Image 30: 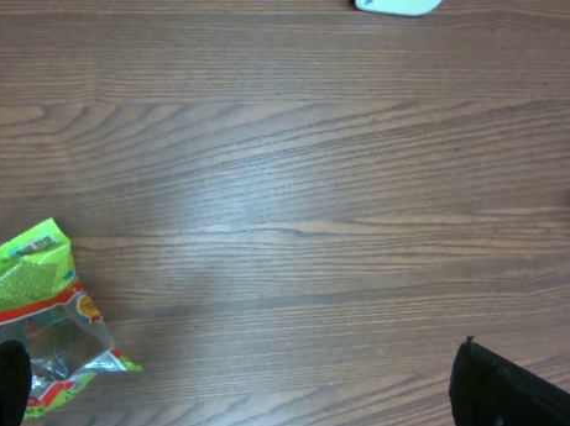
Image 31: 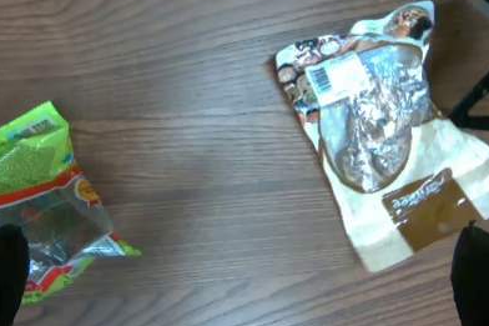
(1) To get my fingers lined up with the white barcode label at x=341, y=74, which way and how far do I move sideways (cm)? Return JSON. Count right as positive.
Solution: {"right_cm": 9.7}
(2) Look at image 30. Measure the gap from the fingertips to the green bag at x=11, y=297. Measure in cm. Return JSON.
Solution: {"estimate_cm": 27.5}
